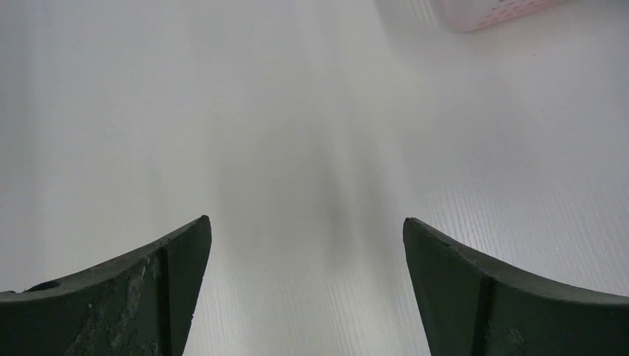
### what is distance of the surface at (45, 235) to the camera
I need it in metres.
0.368 metres.

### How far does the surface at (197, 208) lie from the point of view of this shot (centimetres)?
32.5 centimetres.

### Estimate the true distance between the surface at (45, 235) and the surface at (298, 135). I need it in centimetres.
32.1 centimetres.

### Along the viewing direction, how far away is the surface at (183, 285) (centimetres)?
11.5 centimetres.

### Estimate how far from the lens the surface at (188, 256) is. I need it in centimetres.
11.9 centimetres.

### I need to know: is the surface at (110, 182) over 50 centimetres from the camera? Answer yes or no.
No.

